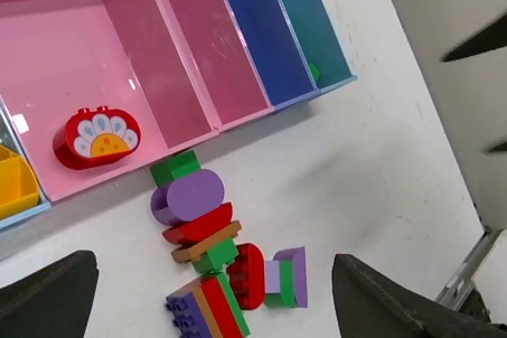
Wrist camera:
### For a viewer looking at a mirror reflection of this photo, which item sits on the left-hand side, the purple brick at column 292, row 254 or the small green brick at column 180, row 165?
the purple brick

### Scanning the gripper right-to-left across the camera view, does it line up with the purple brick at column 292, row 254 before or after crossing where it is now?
before

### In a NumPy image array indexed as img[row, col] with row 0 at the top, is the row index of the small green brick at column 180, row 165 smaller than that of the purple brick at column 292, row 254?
yes

